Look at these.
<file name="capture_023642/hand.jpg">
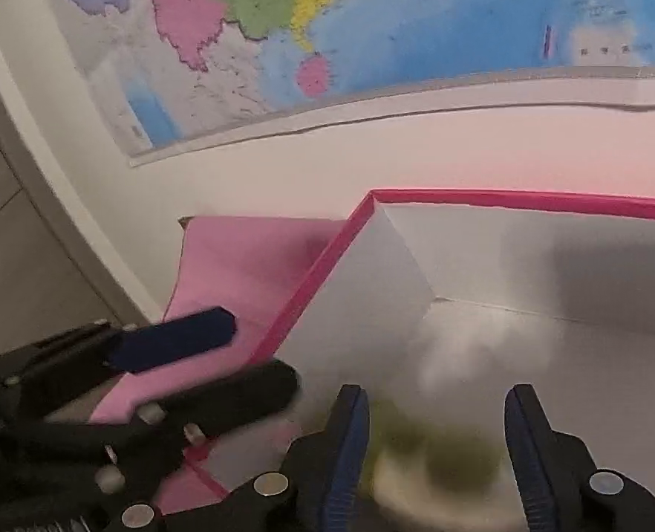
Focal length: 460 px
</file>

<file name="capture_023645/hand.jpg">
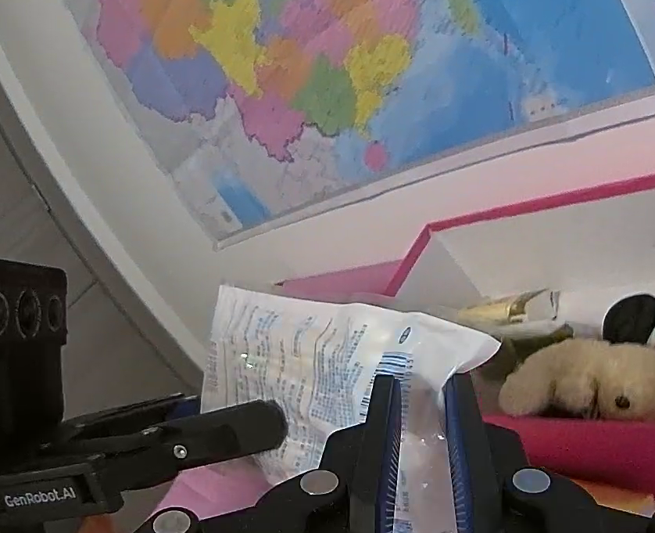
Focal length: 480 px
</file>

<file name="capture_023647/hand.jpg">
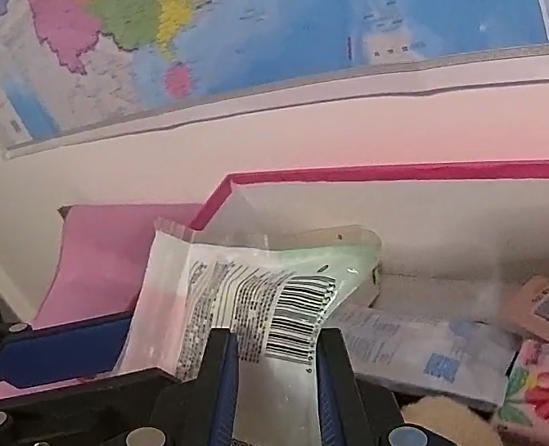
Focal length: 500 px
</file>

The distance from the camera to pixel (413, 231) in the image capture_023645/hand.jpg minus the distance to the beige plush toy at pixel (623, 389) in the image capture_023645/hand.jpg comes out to 33.9 cm.
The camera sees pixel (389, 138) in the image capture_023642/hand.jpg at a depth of 28.1 cm.
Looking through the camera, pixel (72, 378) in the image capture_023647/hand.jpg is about 15.5 cm away.
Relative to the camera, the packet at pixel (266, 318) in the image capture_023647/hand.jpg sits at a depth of 12.8 cm.
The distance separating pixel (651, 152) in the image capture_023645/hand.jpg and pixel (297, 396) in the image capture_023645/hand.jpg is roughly 28.2 cm.
